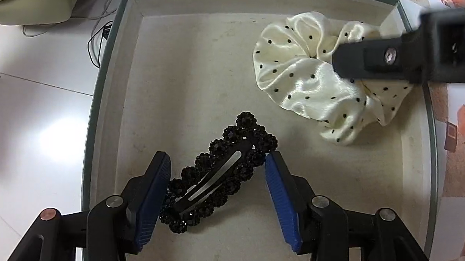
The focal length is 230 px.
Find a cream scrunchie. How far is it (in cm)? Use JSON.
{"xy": [294, 50], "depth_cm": 14.1}
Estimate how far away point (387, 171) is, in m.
0.124
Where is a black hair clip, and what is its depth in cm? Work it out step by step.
Position in the image: (191, 199)
Opposite edges: (196, 156), (233, 194)
Span in pixels = √((233 - 196)² + (194 - 156)²) = 53 px
True span ≈ 2.8 cm
Distance from the camera = focal length × true span / span in pixels = 230 × 2.8 / 53 = 12.2 cm
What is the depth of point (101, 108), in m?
0.126
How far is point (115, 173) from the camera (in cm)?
13.9
